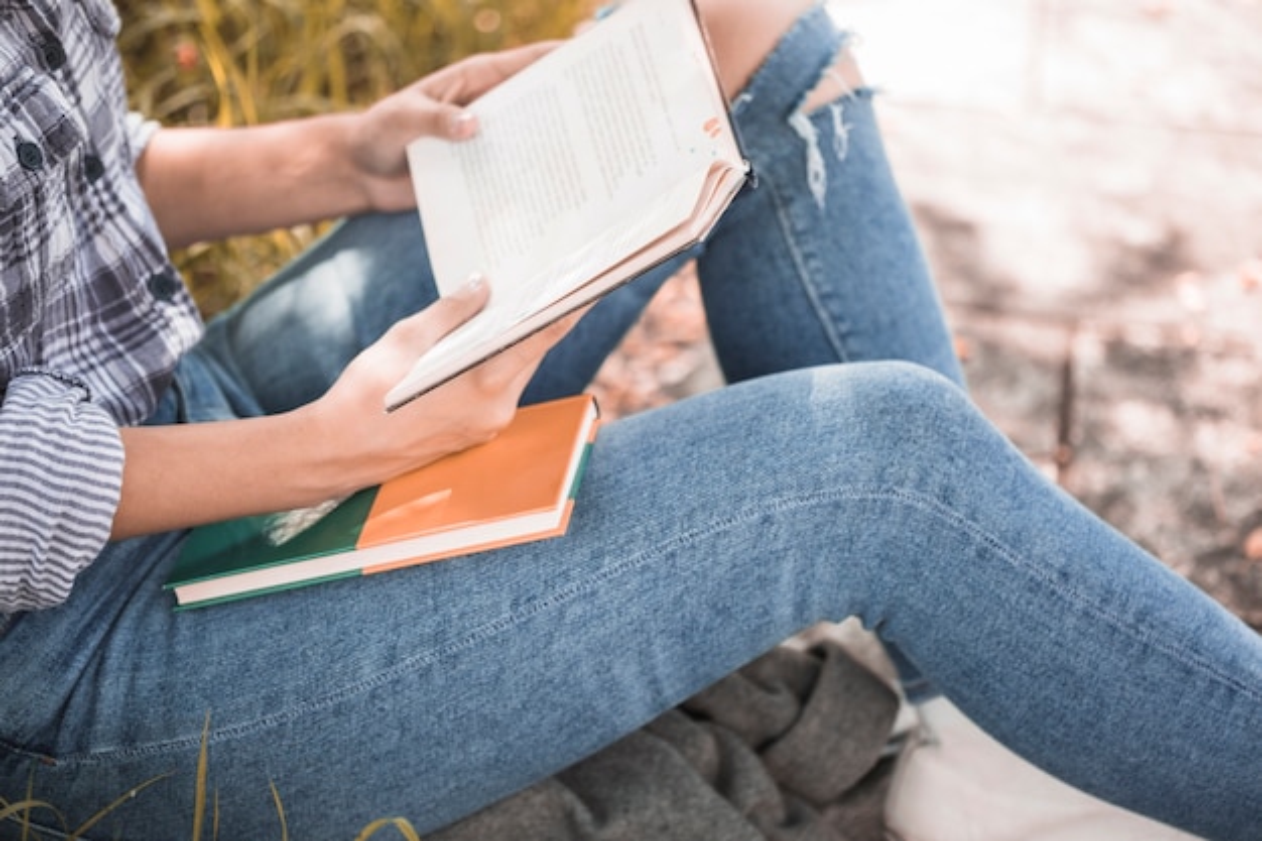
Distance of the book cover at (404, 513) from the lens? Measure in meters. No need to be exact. 0.88m.
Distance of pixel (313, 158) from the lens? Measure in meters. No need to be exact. 1.08m.
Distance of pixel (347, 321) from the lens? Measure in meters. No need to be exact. 1.05m.
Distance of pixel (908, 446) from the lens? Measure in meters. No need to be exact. 0.88m.
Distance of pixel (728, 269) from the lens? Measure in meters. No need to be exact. 1.06m.
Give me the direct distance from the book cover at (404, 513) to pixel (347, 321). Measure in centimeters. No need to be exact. 20cm.
